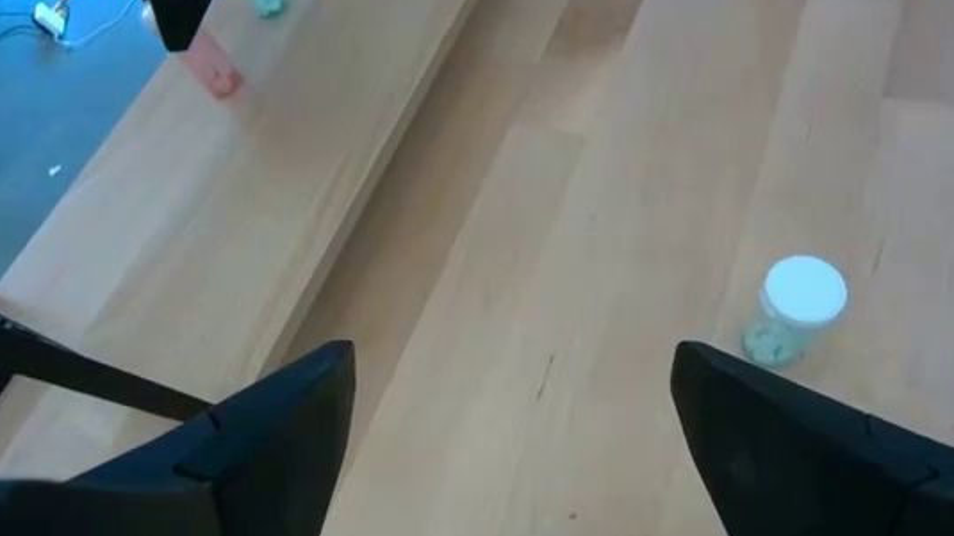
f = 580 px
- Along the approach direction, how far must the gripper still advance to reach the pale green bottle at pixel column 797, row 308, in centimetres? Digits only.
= 9.2
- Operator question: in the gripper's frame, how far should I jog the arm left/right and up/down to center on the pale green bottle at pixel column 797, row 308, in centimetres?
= right 11.0, down 2.5
